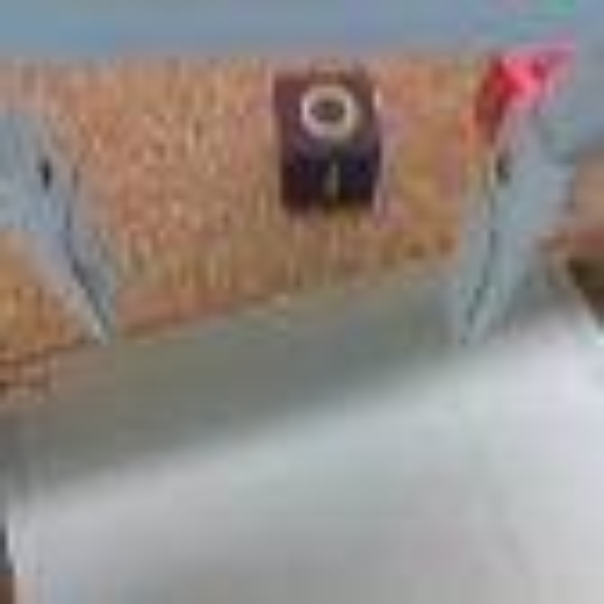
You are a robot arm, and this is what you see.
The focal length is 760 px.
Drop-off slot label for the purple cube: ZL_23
Guess how far the spot at x=183, y=506 is from the lens. Measure in cm.
=> roughly 34.4 centimetres
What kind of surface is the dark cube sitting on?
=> It's sitting on a speckled brown surface that looks like cork.
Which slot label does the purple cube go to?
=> ZL_23
What's the range from the camera to the point at pixel x=305, y=470, in cm?
=> roughly 35.2 centimetres
How far does the camera sit from the spot at x=284, y=284, in cm?
=> roughly 26.5 centimetres
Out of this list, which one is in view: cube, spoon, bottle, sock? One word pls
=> Cube
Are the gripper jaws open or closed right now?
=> Open
